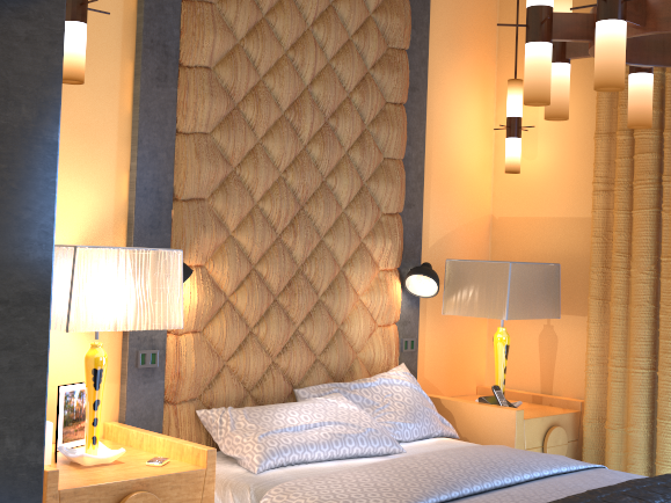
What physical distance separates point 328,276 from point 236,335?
2.10ft

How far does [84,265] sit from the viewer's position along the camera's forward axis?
3.52 metres

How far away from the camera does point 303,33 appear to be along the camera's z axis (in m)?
4.95

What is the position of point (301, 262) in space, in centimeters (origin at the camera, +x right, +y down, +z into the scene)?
(-16, 5, 497)

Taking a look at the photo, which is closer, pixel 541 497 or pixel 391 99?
pixel 541 497

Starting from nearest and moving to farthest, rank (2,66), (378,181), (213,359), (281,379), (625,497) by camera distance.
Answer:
(2,66), (625,497), (213,359), (281,379), (378,181)

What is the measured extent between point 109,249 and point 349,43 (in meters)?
2.08

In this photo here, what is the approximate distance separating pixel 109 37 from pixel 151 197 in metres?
0.69

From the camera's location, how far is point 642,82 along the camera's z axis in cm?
380

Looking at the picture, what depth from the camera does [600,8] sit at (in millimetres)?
3001

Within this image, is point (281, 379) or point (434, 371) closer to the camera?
point (281, 379)

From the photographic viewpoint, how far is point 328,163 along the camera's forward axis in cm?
506

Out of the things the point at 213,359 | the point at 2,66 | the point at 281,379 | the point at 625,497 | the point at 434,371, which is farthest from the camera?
the point at 434,371

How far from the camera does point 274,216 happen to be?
4.82 metres

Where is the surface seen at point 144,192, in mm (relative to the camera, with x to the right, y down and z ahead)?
(-812, -248, 4328)

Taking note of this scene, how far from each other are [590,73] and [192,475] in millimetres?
3319

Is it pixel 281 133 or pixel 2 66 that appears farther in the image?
pixel 281 133

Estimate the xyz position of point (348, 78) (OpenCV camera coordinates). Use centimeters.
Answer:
(6, -87, 515)

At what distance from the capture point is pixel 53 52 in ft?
8.78

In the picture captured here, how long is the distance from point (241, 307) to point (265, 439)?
677 mm

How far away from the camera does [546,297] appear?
5.51 m

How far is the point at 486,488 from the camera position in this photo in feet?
13.2

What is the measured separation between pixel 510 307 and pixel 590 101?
1324 mm
